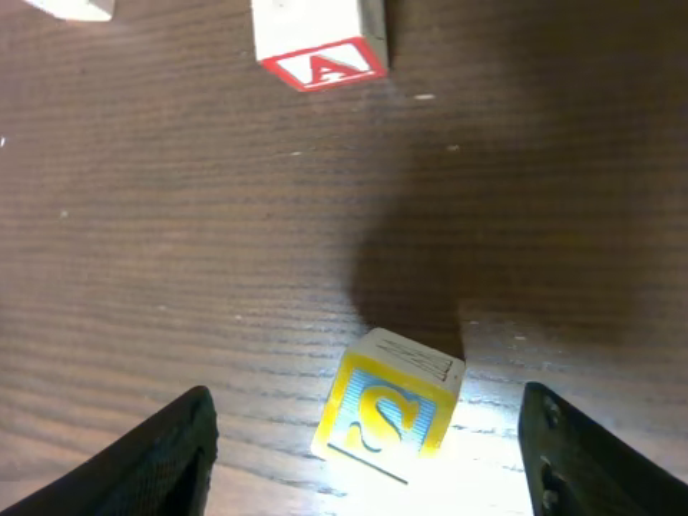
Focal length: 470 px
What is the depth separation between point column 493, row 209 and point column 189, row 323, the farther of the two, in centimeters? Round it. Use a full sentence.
The additional distance from the camera to point column 189, row 323, beyond point column 493, row 209, is 3cm.

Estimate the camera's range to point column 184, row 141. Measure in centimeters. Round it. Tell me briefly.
Point column 184, row 141 sits 17cm from the camera.

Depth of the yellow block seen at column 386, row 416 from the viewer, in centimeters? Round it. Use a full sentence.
The camera sees the yellow block seen at column 386, row 416 at a depth of 11cm.

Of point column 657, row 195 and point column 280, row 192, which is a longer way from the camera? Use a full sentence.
Between point column 657, row 195 and point column 280, row 192, the one lying at greater depth is point column 280, row 192.

